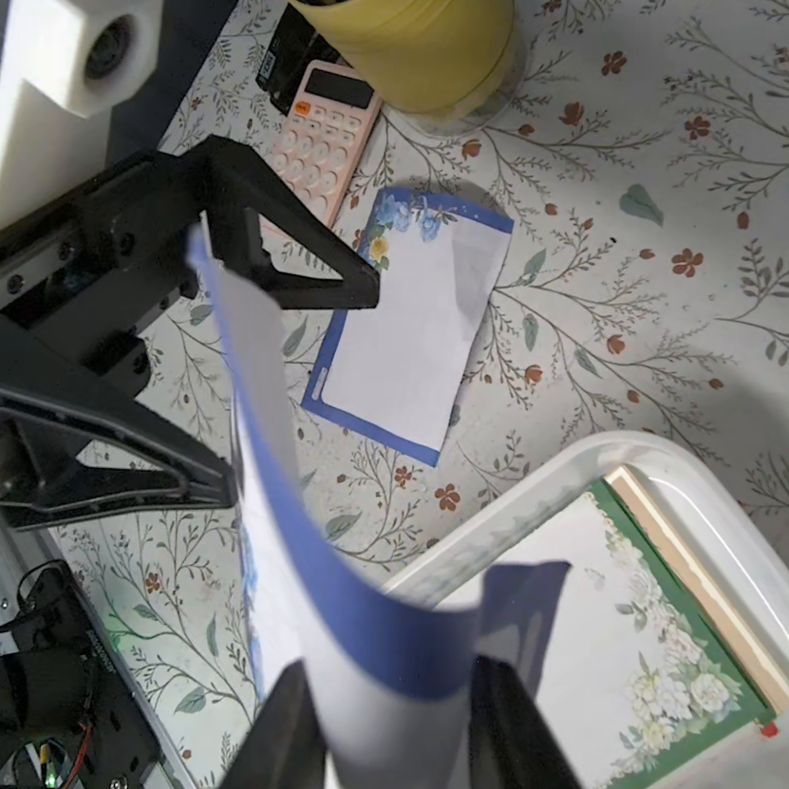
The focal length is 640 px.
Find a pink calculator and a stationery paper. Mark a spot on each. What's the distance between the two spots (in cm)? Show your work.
Pink calculator: pixel (333, 112), depth ≈ 52.1 cm
Stationery paper: pixel (435, 242), depth ≈ 44.4 cm
Difference across the image ≈ 13.5 cm
Depth difference = 52.1 - 44.4 = 7.7 cm
Distance = √(difference across the image² + depth difference²) = √(13.5² + 7.7²) = 15.5 cm
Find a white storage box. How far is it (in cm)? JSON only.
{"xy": [758, 788], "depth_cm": 29.5}
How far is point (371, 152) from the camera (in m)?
0.511
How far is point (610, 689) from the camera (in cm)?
34.1
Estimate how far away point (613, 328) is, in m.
0.391
